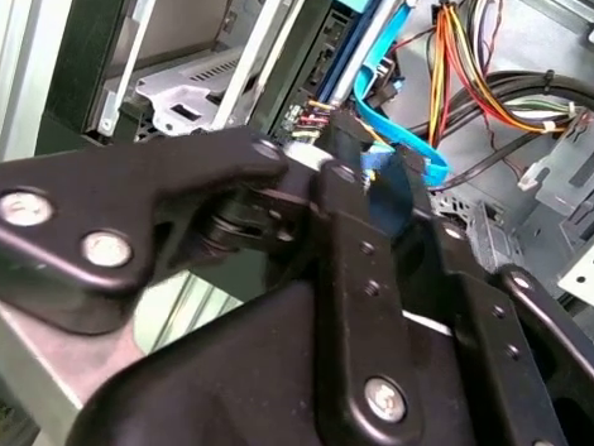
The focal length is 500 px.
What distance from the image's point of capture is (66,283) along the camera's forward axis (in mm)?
64

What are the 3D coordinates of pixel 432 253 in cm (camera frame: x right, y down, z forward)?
(3.2, 0.7, 11.5)

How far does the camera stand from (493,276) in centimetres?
11.8

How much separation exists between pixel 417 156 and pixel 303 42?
0.068 metres

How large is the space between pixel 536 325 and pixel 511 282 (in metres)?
0.011

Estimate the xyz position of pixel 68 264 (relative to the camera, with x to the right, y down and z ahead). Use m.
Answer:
(-0.028, 0.005, 0.064)

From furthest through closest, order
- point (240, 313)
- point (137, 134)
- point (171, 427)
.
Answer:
point (137, 134) → point (240, 313) → point (171, 427)

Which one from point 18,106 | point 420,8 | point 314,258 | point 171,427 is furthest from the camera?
point 18,106

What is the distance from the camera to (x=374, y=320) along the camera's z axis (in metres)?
0.076

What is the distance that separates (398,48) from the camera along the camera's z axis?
0.319 metres

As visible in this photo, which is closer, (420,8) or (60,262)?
(60,262)

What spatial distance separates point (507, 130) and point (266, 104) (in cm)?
19.5

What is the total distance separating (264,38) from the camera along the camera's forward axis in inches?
7.55

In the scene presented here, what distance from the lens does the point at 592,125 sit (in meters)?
0.261

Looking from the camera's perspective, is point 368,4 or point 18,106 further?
point 18,106

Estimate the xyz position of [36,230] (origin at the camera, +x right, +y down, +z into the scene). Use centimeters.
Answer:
(-3.3, 0.1, 6.6)

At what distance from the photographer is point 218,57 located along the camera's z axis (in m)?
0.295

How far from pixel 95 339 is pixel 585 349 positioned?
0.094m

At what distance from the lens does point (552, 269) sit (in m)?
0.269

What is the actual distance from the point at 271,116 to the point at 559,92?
159 mm

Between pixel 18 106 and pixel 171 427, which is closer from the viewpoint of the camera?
pixel 171 427

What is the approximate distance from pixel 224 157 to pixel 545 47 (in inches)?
10.96

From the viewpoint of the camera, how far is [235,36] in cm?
34.3
